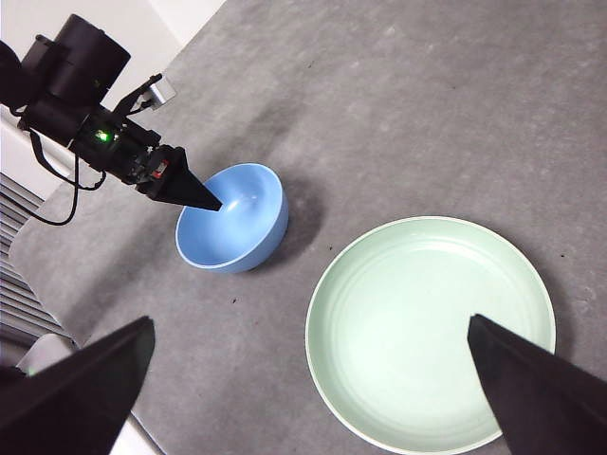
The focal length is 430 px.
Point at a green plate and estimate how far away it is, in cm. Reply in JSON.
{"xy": [395, 300], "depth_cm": 39.1}
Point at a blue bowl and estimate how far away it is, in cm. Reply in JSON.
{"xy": [232, 239], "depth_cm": 50.8}
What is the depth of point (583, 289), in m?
0.34
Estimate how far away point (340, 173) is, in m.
0.50
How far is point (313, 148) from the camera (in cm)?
54.5
